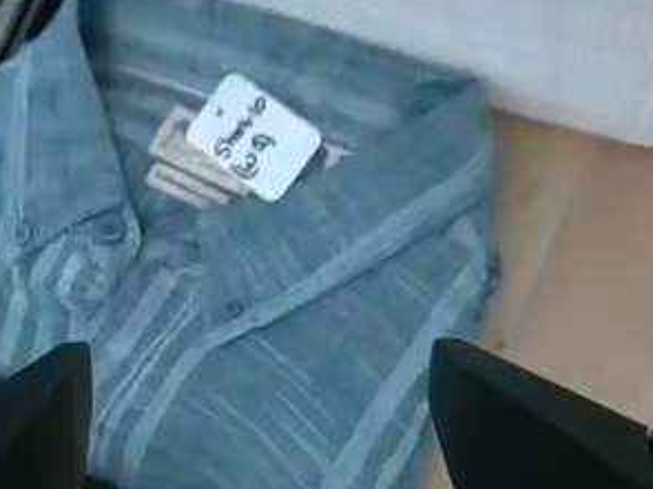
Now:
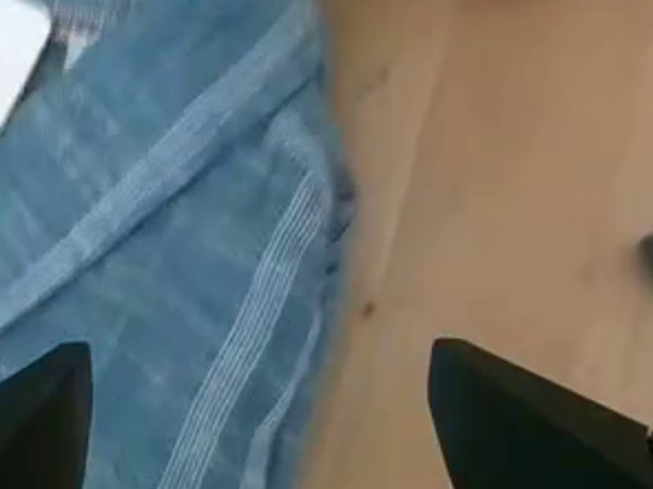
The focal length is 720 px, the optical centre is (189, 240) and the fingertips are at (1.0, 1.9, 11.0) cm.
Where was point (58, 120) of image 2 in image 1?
[317, 199]
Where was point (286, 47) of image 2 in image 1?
[471, 178]
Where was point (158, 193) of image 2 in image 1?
[377, 255]
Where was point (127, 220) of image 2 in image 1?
[355, 268]
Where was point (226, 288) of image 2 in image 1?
[413, 319]
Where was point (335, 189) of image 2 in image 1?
[488, 268]
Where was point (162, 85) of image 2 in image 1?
[388, 190]
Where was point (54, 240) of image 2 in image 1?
[307, 272]
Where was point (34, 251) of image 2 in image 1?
[293, 277]
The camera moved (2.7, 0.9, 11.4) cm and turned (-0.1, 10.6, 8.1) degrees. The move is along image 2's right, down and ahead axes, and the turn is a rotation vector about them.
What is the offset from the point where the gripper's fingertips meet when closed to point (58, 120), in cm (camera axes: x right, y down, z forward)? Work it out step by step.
In image 1: (317, 199)
Lens distortion: small
Corrected for the turn = (317, 199) rotated by (0.1, -10.6, -8.1) degrees = (176, 190)
Shift in x = 176 - 58 = 118 px
Pixels from centre = 176 - 189 = -13 px
Depth = (focal length · move right - pixels from centre · move ahead) / shift = (720 · 2.7 - (-13) · 11.4) / 118 = (1944 - (-148.2)) / 118 = 2092.2 / 118 = 17.7 cm
Right of the camera = (x - centre x) · depth / focal length = (58 - 189) · 17.7 / 720 = -3.2 cm
Down from the camera = (y - centre y) · depth / focal length = (120 - 240) · 17.7 / 720 = -3.0 cm
Offset = (right, down, depth) - fingertips = (-3.2, -3.0, 17.7) - (1.0, 1.9, 11.0) = (-4.2, -4.9, 6.7) cm
Between the fingers? no
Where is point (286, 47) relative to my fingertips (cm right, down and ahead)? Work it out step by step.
In image 1: (471, 178)
Lens distortion: small
Corrected for the turn = (471, 178) rotated by (0.1, -10.6, -8.1) degrees = (316, 152)
Shift in y = 152 - 47 = 105 px
Pixels from centre = 152 - 240 = -88 px
Depth = (focal length · move down - pixels from centre · move ahead) / shift = (720 · 0.9 - (-88) · 11.4) / 105 = (648 - (-1003.2)) / 105 = 1651.2 / 105 = 15.7 cm
Right of the camera = (x - centre x) · depth / focal length = (286 - 189) · 15.7 / 720 = 2.1 cm
Down from the camera = (y - centre y) · depth / focal length = (47 - 240) · 15.7 / 720 = -4.2 cm
Offset = (right, down, depth) - fingertips = (2.1, -4.2, 15.7) - (1.0, 1.9, 11.0) = (1.1, -6.1, 4.7) cm
Between the fingers? no
